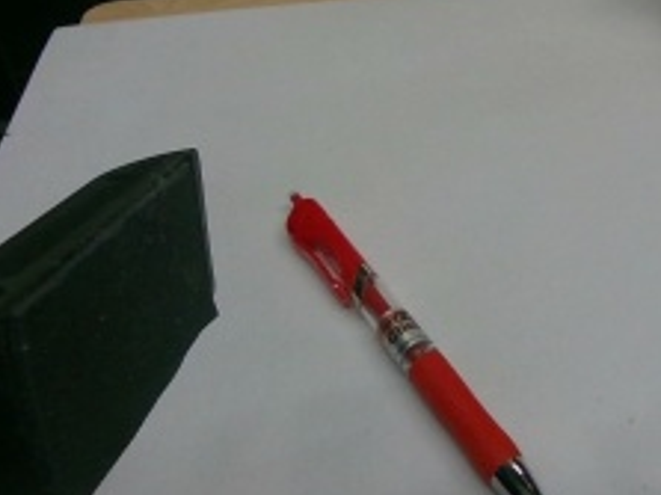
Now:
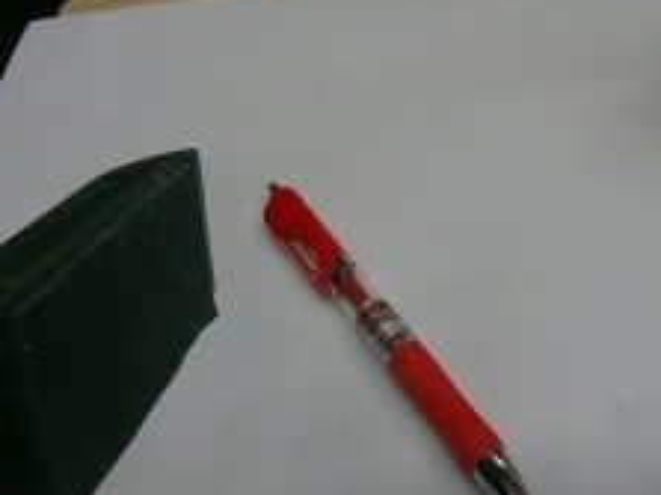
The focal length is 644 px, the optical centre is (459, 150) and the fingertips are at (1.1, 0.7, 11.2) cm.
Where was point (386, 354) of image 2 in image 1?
[407, 362]
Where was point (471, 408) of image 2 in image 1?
[490, 416]
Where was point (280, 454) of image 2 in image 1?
[299, 457]
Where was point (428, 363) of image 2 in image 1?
[447, 372]
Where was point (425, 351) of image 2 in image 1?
[444, 360]
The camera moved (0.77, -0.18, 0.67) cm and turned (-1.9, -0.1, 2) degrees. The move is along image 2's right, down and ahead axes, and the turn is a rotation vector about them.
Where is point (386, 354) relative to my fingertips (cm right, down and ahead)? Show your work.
Match in image 1: (407, 362)
Lens distortion: small
Without the rotation = (407, 362) rotated by (1.9, 0.1, -2) degrees = (416, 340)
Shift in x = 416 - 386 = 30 px
Pixels from centre = 416 - 459 = -43 px
Depth = (focal length * move right - pixels from centre * move ahead) / shift = (644 * 0.77 - (-43) * 0.67) / 30 = (495.88 - (-28.81)) / 30 = 524.69 / 30 = 17.5 cm
Right of the camera = (x - centre x) * depth / focal length = (386 - 459) * 17.5 / 644 = -2.0 cm
Down from the camera = (y - centre y) * depth / focal length = (354 - 150) * 17.5 / 644 = 5.5 cm
From the fingertips = (right, down, depth) - fingertips = (-2.0, 5.5, 17.5) - (1.1, 0.7, 11.2) = (-3.1, 4.8, 6.3) cm
Is that point where the fingertips would close? no
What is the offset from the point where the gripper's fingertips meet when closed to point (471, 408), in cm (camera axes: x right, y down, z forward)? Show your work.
Match in image 1: (490, 416)
Lens distortion: small
Without the rotation = (490, 416) rotated by (1.9, 0.1, -2) degrees = (499, 390)
Shift in x = 499 - 471 = 28 px
Pixels from centre = 499 - 459 = 40 px
Depth = (focal length * move right - pixels from centre * move ahead) / shift = (644 * 0.77 - 40 * 0.67) / 28 = (495.88 - 26.8) / 28 = 469.08 / 28 = 16.8 cm
Right of the camera = (x - centre x) * depth / focal length = (471 - 459) * 16.8 / 644 = 0.3 cm
Down from the camera = (y - centre y) * depth / focal length = (408 - 150) * 16.8 / 644 = 6.7 cm
From the fingertips = (right, down, depth) - fingertips = (0.3, 6.7, 16.8) - (1.1, 0.7, 11.2) = (-0.8, 6.0, 5.6) cm
Is that point where the fingertips would close? no
